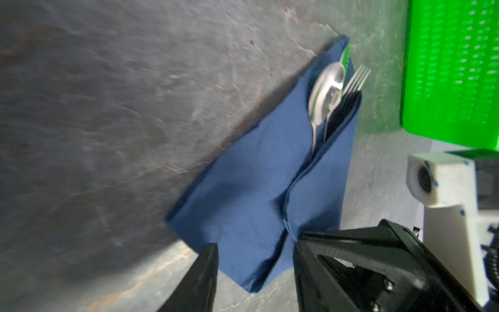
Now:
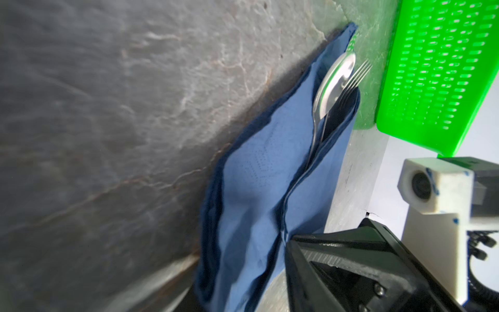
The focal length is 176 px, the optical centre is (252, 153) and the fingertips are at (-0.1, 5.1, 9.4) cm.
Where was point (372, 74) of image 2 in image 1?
[384, 76]
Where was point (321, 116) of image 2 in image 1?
[317, 120]
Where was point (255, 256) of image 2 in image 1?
[259, 239]
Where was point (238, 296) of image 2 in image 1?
[245, 273]
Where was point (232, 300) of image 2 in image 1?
[241, 274]
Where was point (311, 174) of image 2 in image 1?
[311, 172]
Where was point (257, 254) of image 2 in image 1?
[261, 237]
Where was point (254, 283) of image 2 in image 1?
[261, 266]
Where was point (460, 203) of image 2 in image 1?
[464, 194]
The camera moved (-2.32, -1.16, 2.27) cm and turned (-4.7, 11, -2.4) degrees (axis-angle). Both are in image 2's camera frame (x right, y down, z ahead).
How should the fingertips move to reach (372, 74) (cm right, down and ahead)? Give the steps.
In image 1: (384, 76)
Lens distortion: small
With the camera's turn undone = (384, 76) rotated by (4.7, -11, 2.4) degrees = (344, 73)
Parallax in x = 344 - 372 = -28 px
Pixels from centre = 344 - 252 = 92 px
Depth = (focal length · move right - pixels from centre · move ahead) / parallax = (176 · (-2.32) - 92 · 2.27) / (-28) = (-408.32 - 208.84) / (-28) = -617.16 / (-28) = 22.0 cm
Right of the camera ≈ 15.0 cm
Down from the camera ≈ -9.2 cm
Offset = (right, down, depth) - fingertips = (15.0, -9.2, 22.0) - (-0.1, 5.1, 9.4) = (15.1, -14.3, 12.6) cm
Would the fingertips close on that exact spot? no
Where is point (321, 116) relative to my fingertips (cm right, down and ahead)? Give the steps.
In image 1: (317, 120)
Lens distortion: small
With the camera's turn undone = (317, 120) rotated by (4.7, -11, 2.4) degrees = (283, 109)
Parallax in x = 283 - 321 = -38 px
Pixels from centre = 283 - 252 = 31 px
Depth = (focal length · move right - pixels from centre · move ahead) / parallax = (176 · (-2.32) - 31 · 2.27) / (-38) = (-408.32 - 70.37) / (-38) = -478.69 / (-38) = 12.6 cm
Right of the camera ≈ 4.9 cm
Down from the camera ≈ -2.5 cm
Offset = (right, down, depth) - fingertips = (4.9, -2.5, 12.6) - (-0.1, 5.1, 9.4) = (5.0, -7.6, 3.2) cm
Would the fingertips close on that exact spot? no
